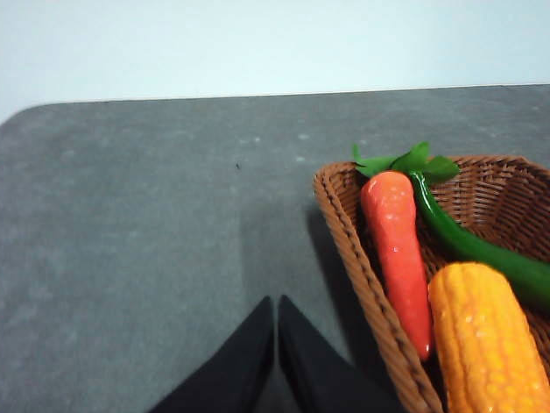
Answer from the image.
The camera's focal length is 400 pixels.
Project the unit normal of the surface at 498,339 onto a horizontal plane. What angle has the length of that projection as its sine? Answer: 6 degrees
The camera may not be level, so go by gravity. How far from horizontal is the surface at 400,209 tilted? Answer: 33 degrees
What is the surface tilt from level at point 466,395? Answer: 56 degrees
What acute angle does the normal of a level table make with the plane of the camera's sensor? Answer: 32 degrees
